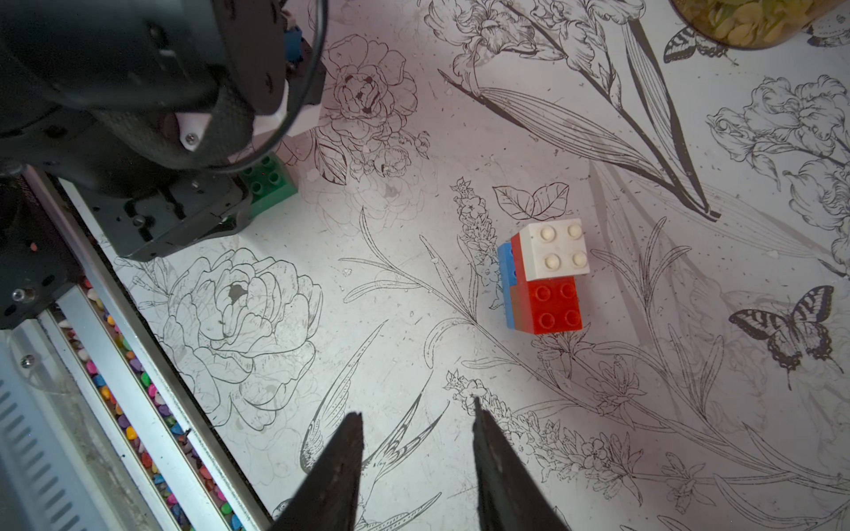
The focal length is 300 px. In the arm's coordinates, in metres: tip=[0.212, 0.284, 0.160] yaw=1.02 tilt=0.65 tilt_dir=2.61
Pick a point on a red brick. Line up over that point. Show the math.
Red brick: at (549, 306)
Spot straight below the gripper: (422, 364)
Error right in the picture ≈ 0.081 m
Error up in the picture ≈ 0.042 m
Picture right, in the arm's axes = (cos(yaw), sin(yaw)) = (cos(1.02), sin(1.02)) = (0.523, 0.852)
Picture up, in the arm's axes = (-sin(yaw), cos(yaw)) = (-0.852, 0.523)
Move = error right × picture right + error up × picture up = 0.081 × (0.523, 0.852) + 0.042 × (-0.852, 0.523) = (0.007, 0.091) m
Target = tip + move = (0.212, 0.284) + (0.007, 0.091) = (0.219, 0.375) m
Length of the move = √(0.007² + 0.091²) = 0.091 m
Lined up already (within 0.02 m)? 0.091 ≥ 0.02, so no
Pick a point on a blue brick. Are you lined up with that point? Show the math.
Blue brick: at (505, 280)
Spot straight below the gripper: (422, 364)
Error right in the picture ≈ 0.066 m
Error up in the picture ≈ 0.063 m
Picture right, in the arm's axes = (cos(yaw), sin(yaw)) = (cos(1.02), sin(1.02)) = (0.523, 0.852)
Picture up, in the arm's axes = (-sin(yaw), cos(yaw)) = (-0.852, 0.523)
Move = error right × picture right + error up × picture up = 0.066 × (0.523, 0.852) + 0.063 × (-0.852, 0.523) = (-0.019, 0.089) m
Target = tip + move = (0.212, 0.284) + (-0.019, 0.089) = (0.193, 0.373) m
Length of the move = √((-0.019)² + 0.089²) = 0.091 m
Lined up (within 0.02 m)? 0.091 ≥ 0.02, so no
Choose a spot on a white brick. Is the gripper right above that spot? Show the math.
White brick: at (559, 248)
Spot straight below the gripper: (422, 364)
Error right in the picture ≈ 0.081 m
Error up in the picture ≈ 0.072 m
Picture right, in the arm's axes = (cos(yaw), sin(yaw)) = (cos(1.02), sin(1.02)) = (0.523, 0.852)
Picture up, in the arm's axes = (-sin(yaw), cos(yaw)) = (-0.852, 0.523)
Move = error right × picture right + error up × picture up = 0.081 × (0.523, 0.852) + 0.072 × (-0.852, 0.523) = (-0.019, 0.107) m
Target = tip + move = (0.212, 0.284) + (-0.019, 0.107) = (0.193, 0.391) m
Length of the move = √((-0.019)² + 0.107²) = 0.109 m
Lined up (within 0.02 m)? 0.109 ≥ 0.02, so no
